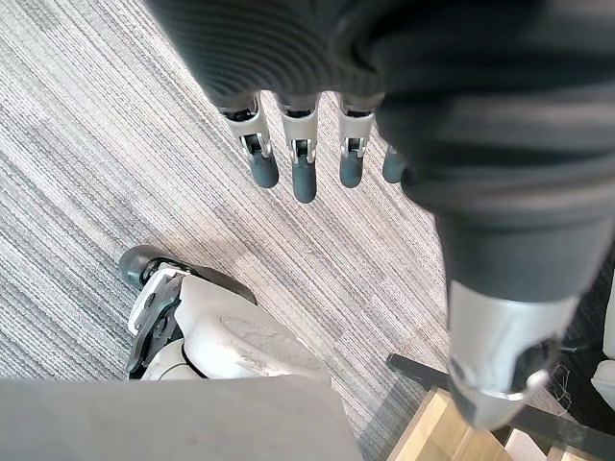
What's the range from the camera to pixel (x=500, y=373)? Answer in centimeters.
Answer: About 6.1 centimeters.
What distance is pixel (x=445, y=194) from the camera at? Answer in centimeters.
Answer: About 4.9 centimeters.
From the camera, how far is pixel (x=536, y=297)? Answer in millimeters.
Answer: About 52 millimeters.
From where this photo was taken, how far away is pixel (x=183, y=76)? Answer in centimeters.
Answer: About 44.2 centimeters.
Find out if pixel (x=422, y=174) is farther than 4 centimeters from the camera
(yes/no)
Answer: Yes.
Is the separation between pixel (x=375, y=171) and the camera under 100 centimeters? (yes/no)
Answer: Yes.
